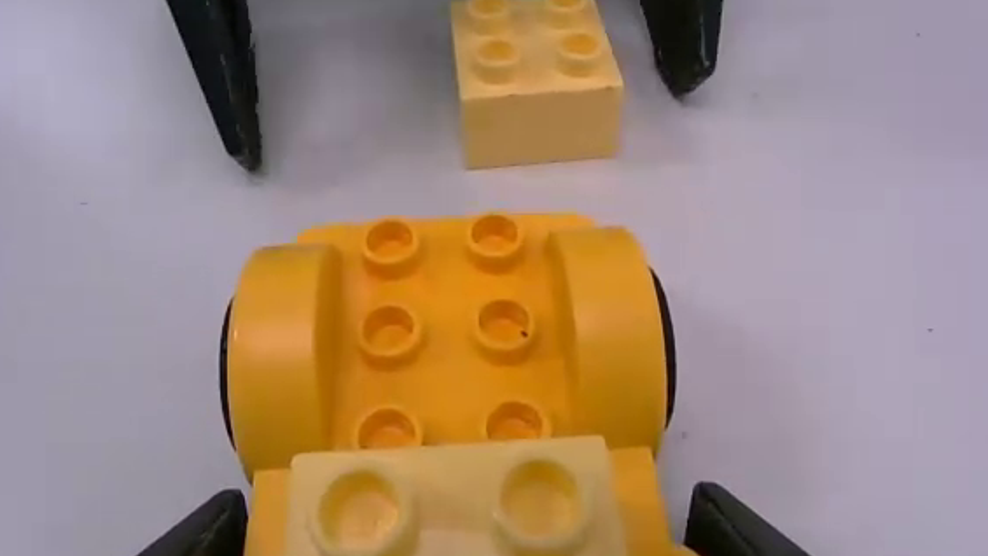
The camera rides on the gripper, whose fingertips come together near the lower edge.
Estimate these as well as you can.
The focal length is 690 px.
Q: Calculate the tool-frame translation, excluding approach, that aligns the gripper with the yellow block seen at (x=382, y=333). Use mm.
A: 13 mm to the left; 24 mm up
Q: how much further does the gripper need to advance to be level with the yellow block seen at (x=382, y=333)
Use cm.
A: 1.3 cm
